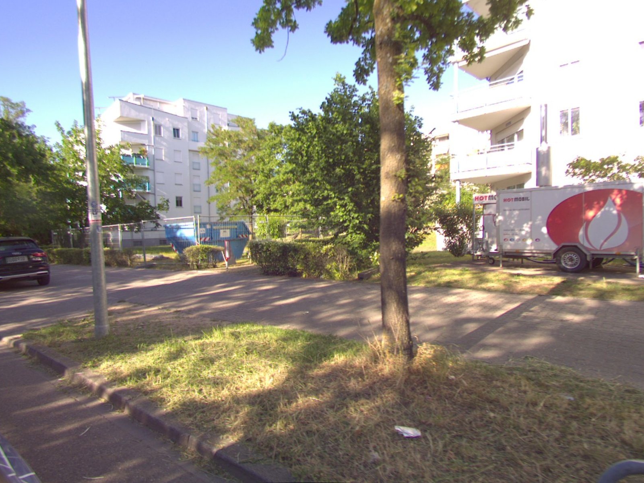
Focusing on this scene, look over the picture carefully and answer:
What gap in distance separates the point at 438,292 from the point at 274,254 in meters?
5.16

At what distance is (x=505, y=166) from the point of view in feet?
65.9

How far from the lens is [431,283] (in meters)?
9.08

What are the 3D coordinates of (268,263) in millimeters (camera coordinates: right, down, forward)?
(-1586, 636, 11819)

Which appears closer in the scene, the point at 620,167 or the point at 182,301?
the point at 182,301

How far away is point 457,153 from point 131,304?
16093 mm

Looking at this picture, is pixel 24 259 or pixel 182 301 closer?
pixel 182 301

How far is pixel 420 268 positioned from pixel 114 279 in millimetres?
9866

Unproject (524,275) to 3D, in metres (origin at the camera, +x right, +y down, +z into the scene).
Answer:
(4.62, 0.75, 9.28)

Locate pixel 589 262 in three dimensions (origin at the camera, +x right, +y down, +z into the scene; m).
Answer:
(6.24, 0.47, 9.51)

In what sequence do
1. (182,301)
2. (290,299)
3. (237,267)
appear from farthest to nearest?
(237,267) > (182,301) > (290,299)

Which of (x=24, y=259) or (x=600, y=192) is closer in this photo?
(x=600, y=192)

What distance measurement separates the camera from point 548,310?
5.99 m

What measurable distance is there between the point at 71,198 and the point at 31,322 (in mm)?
23959

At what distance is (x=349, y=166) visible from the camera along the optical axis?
10397mm

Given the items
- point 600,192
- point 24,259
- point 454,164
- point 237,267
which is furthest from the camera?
point 454,164

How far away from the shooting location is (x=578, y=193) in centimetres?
971

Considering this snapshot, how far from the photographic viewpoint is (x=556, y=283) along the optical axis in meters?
8.33

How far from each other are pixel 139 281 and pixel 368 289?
7.68 m

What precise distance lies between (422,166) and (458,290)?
3.35m

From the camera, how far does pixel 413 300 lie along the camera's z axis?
23.4ft

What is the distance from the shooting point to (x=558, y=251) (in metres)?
9.96

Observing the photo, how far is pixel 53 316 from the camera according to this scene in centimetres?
781
